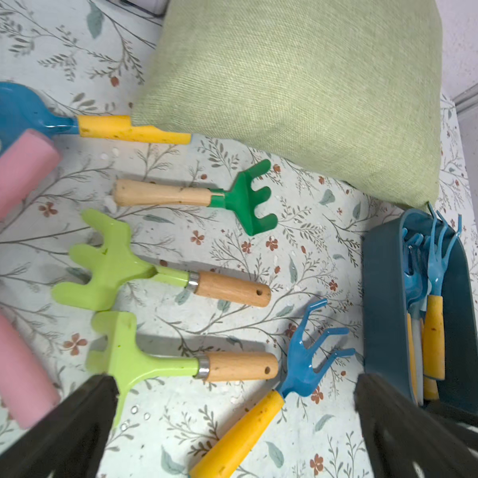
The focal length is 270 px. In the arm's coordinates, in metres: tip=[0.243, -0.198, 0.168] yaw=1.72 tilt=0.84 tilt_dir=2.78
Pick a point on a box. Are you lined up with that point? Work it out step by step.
Box: at (384, 298)
Going straight down, the gripper lands at: (153, 340)
Error right in the picture ≈ 0.270 m
Error up in the picture ≈ 0.035 m
Picture right, in the arm's axes = (cos(yaw), sin(yaw)) = (cos(1.72), sin(1.72)) = (-0.149, 0.989)
Picture up, in the arm's axes = (-sin(yaw), cos(yaw)) = (-0.989, -0.149)
Move = error right × picture right + error up × picture up = 0.270 × (-0.149, 0.989) + 0.035 × (-0.989, -0.149) = (-0.075, 0.262) m
Goal = tip + move = (0.243, -0.198) + (-0.075, 0.262) = (0.168, 0.064) m
Length of the move = √((-0.075)² + 0.262²) = 0.273 m
Lined up (within 0.02 m)? 0.273 ≥ 0.02, so no
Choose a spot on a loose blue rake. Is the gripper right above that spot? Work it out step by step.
Loose blue rake: at (276, 397)
Going straight down, the gripper lands at: (153, 340)
Error right in the picture ≈ 0.114 m
Error up in the picture ≈ -0.054 m
Picture right, in the arm's axes = (cos(yaw), sin(yaw)) = (cos(1.72), sin(1.72)) = (-0.149, 0.989)
Picture up, in the arm's axes = (-sin(yaw), cos(yaw)) = (-0.989, -0.149)
Move = error right × picture right + error up × picture up = 0.114 × (-0.149, 0.989) + (-0.054) × (-0.989, -0.149) = (0.036, 0.121) m
Goal = tip + move = (0.243, -0.198) + (0.036, 0.121) = (0.279, -0.077) m
Length of the move = √(0.036² + 0.121²) = 0.126 m
Lined up (within 0.02 m)? 0.126 ≥ 0.02, so no
